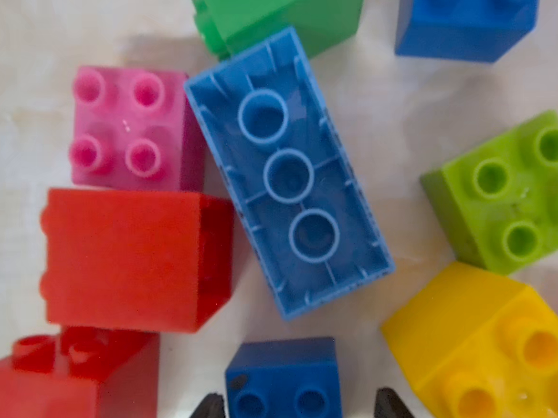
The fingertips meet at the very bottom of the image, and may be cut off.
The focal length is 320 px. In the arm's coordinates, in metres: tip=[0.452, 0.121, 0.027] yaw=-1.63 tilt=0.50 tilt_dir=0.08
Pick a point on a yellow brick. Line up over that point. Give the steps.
Yellow brick: pixel (507, 379)
Where the gripper would land: (301, 410)
Offset right in the image ≈ 0.045 m
Offset up in the image ≈ 0.022 m
Image right, in the arm's axes = (cos(yaw), sin(yaw)) = (cos(-1.63), sin(-1.63)) = (-0.059, -0.998)
Image up, in the arm's axes = (-sin(yaw), cos(yaw)) = (0.998, -0.059)
Move = offset right × image right + offset up × image up = 0.045 × (-0.059, -0.998) + 0.022 × (0.998, -0.059) = (0.019, -0.046) m
New position = tip + move = (0.452, 0.121) + (0.019, -0.046) = (0.471, 0.075) m
Distance to move = √(0.019² + (-0.046)²) = 0.050 m
Lined up to begin with (within 0.02 m)? 0.050 ≥ 0.02, so no
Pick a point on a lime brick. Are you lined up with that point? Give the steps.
Lime brick: pixel (516, 202)
Where the gripper would land: (301, 410)
Offset right in the image ≈ 0.057 m
Offset up in the image ≈ 0.057 m
Image right, in the arm's axes = (cos(yaw), sin(yaw)) = (cos(-1.63), sin(-1.63)) = (-0.059, -0.998)
Image up, in the arm's axes = (-sin(yaw), cos(yaw)) = (0.998, -0.059)
Move = offset right × image right + offset up × image up = 0.057 × (-0.059, -0.998) + 0.057 × (0.998, -0.059) = (0.054, -0.060) m
New position = tip + move = (0.452, 0.121) + (0.054, -0.060) = (0.506, 0.061) m
Distance to move = √(0.054² + (-0.060)²) = 0.081 m
Lined up (within 0.02 m)? 0.081 ≥ 0.02, so no
